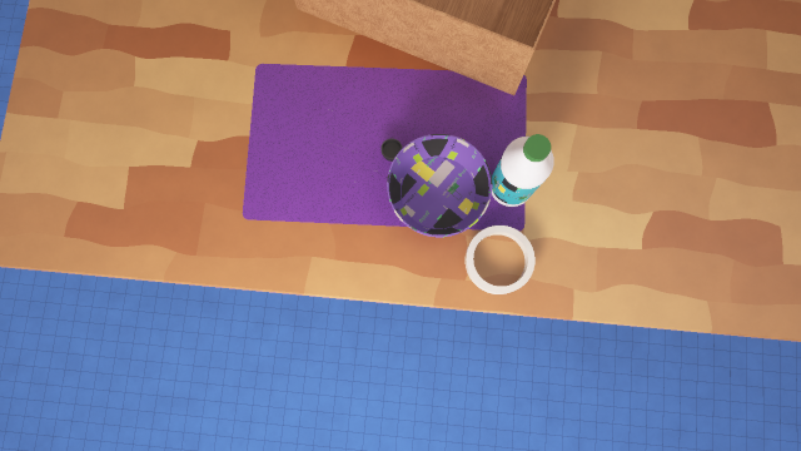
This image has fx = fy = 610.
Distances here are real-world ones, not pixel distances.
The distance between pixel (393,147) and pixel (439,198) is 10.3cm.
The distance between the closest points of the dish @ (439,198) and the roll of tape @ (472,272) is 1.6cm.
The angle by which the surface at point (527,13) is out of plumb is 90°.
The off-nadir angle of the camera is 10°.
